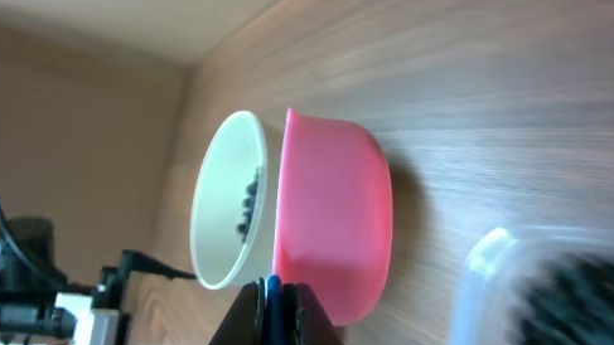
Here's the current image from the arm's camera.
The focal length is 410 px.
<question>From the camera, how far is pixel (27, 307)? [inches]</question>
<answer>15.9 inches.</answer>
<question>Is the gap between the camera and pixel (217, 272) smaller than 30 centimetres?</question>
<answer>No.</answer>
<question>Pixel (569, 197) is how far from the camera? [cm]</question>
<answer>22.9 centimetres.</answer>
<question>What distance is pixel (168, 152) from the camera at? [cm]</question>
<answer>108.8 centimetres.</answer>
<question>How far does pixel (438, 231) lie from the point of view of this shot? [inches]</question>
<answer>11.7 inches.</answer>
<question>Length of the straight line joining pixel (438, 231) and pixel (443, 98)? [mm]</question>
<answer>99 millimetres.</answer>
